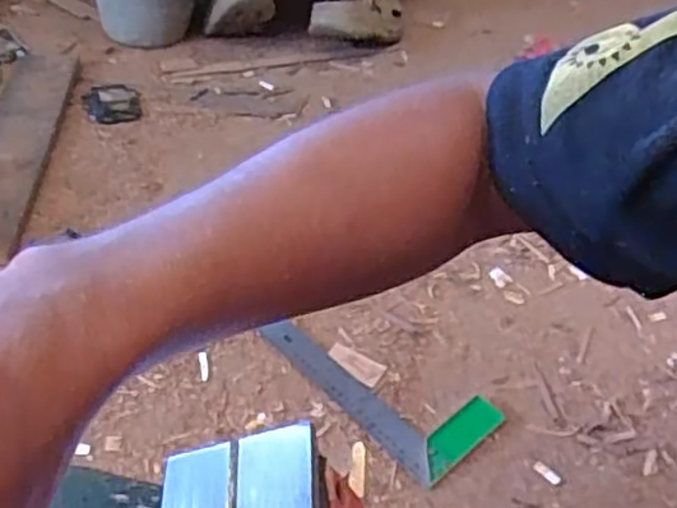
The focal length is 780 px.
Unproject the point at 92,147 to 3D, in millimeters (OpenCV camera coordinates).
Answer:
(-410, -177, 1245)

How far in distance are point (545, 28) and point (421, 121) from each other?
5.468ft

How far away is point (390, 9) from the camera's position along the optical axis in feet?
5.26

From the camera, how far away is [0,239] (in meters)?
1.04

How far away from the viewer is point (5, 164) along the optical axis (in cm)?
115.4

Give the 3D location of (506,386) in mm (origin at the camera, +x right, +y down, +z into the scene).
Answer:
(190, 151, 950)

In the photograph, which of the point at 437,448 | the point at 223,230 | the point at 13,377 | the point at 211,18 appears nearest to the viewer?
the point at 13,377

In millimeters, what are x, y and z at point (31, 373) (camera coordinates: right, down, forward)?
(-82, 32, 201)

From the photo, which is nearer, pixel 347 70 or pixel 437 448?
pixel 437 448

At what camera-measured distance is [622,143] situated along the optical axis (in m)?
0.30

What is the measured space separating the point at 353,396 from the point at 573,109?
62.8 centimetres

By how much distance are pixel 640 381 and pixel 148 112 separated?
87.8 centimetres

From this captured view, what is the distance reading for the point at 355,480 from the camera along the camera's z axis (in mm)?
828

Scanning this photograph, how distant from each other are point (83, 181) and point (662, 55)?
3.310 ft

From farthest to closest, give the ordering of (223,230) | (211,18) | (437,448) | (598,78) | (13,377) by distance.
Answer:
1. (211,18)
2. (437,448)
3. (598,78)
4. (223,230)
5. (13,377)

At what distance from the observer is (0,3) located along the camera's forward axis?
5.409ft

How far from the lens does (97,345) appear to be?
216 millimetres

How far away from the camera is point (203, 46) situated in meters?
1.54

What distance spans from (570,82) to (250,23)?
1335mm

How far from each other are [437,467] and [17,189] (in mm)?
716

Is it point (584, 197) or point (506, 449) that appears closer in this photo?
point (584, 197)

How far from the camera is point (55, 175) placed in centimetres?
116.6

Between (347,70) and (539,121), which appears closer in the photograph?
(539,121)
